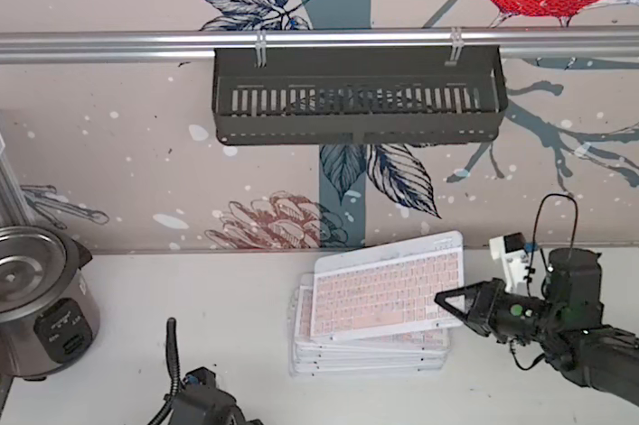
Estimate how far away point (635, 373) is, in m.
0.655
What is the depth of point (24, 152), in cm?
110.8
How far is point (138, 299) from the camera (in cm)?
115.9
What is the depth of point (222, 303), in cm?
114.0
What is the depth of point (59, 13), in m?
0.931
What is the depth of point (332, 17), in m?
0.959
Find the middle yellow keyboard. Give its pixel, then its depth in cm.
(373, 363), 105.8 cm
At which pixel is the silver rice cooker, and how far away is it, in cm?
(20, 293), 101.7 cm
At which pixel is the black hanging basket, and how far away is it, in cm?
(261, 96), 95.7 cm
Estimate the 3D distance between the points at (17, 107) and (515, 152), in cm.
82.5
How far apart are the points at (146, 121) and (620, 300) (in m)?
0.875
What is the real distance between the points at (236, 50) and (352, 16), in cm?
18.1
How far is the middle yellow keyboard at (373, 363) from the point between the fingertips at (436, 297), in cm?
17.3
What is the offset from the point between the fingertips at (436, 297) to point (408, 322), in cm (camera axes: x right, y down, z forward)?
-3.6, 3.7, 1.8
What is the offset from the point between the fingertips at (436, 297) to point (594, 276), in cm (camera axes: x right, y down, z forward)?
15.4, -2.2, -17.3
